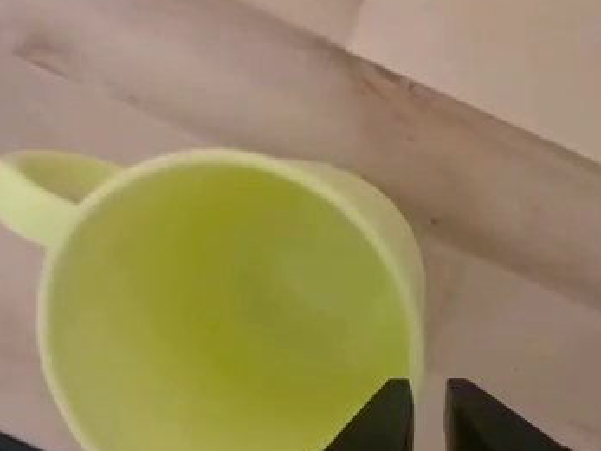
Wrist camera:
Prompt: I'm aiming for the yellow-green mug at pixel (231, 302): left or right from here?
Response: Left, no doubt.

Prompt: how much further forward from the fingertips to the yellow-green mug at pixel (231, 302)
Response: Roughly 7.7cm.

